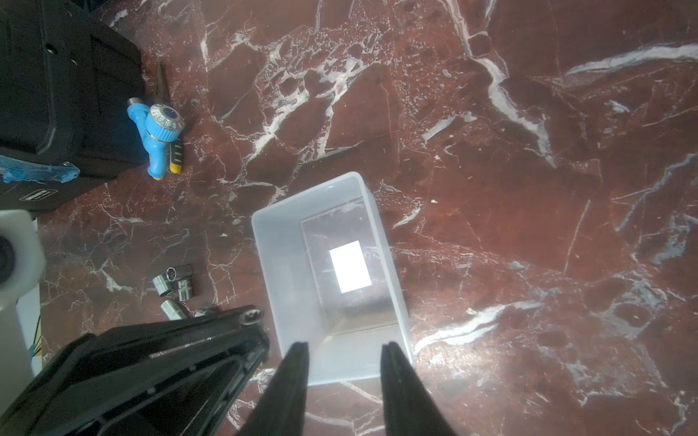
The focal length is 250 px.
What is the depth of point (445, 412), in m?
0.233
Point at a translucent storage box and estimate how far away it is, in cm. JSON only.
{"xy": [328, 268], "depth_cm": 27.5}
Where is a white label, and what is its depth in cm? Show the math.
Position in the image: (347, 256)
Edges: (335, 271), (365, 262)
Span in the image = √((365 - 335)² + (271 - 262)²) = 31 px
Real span ≈ 3.5 cm
Depth = focal length × real span / span in the image = 250 × 3.5 / 31 = 28.2 cm
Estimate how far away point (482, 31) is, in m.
0.230
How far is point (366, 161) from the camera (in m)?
0.265
